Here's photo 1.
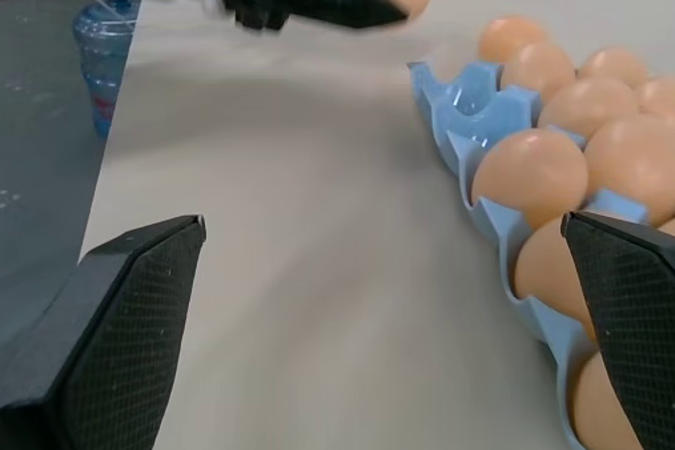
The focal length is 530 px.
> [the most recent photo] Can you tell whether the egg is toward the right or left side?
right
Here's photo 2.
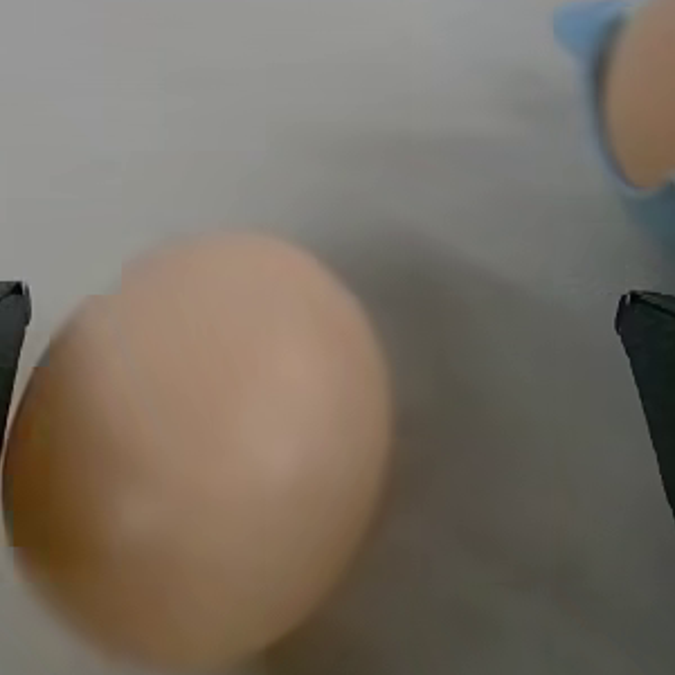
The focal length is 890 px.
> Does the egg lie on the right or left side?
left
